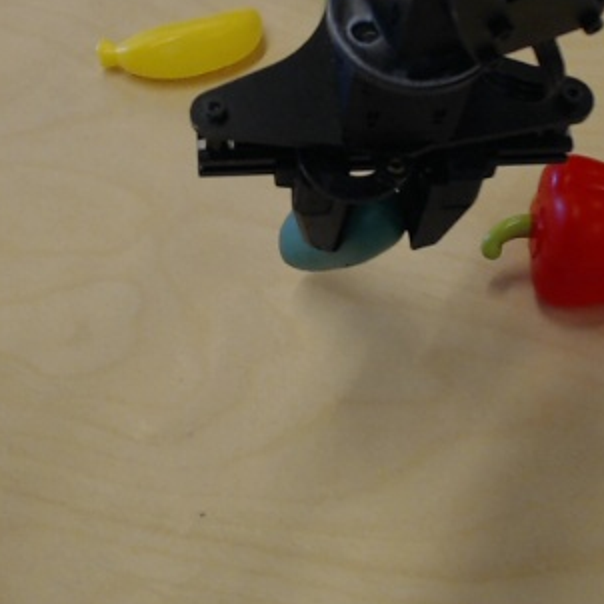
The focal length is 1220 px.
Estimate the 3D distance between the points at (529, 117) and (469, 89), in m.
0.034
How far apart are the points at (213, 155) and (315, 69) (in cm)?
3.6
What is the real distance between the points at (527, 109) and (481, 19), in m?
0.081
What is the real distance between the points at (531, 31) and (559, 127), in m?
0.079
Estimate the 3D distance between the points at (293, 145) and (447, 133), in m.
0.039
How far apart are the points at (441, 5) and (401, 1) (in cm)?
0.9
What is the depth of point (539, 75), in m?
0.315
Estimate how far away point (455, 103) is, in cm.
28.7
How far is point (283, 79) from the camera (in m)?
0.311
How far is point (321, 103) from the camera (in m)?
0.309
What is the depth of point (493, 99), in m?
0.311
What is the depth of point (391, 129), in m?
0.297
